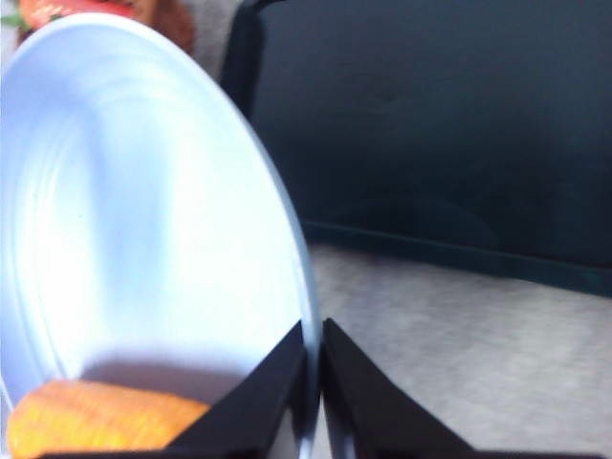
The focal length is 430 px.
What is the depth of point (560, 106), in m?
0.18
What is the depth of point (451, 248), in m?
0.20
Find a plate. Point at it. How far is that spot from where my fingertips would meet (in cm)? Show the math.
Where the fingertips would meet: at (317, 331), depth ~ 12.3 cm
Plate: at (156, 268), depth ~ 17.3 cm
Forward = object depth - fingertip depth = 17.3 - 12.3 = 5.0 cm
Right of the fingertips ~ -6.4 cm
Down from the fingertips ~ -1.4 cm
Total distance = sqrt(forward**2 + right**2 + down**2) = sqrt(5.0**2 + (-6.4)**2 + (-1.4)**2) = 8.2 cm
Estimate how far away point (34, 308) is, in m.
0.21
